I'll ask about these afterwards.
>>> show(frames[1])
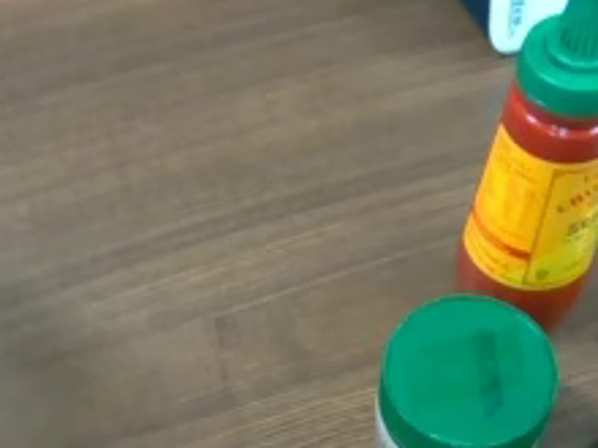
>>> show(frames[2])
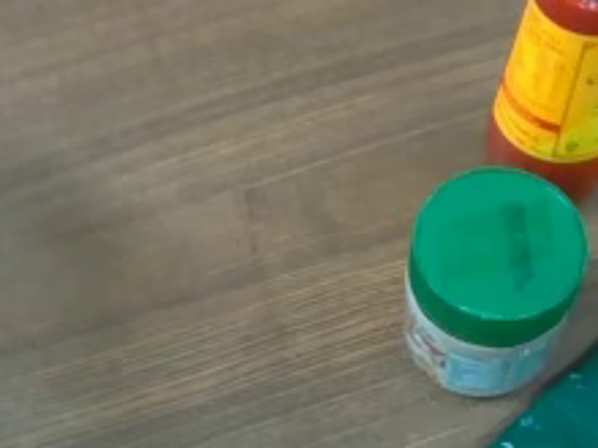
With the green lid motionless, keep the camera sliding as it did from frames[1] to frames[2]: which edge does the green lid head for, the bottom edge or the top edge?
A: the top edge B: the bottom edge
A
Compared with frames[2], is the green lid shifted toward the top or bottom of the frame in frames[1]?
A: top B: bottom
B
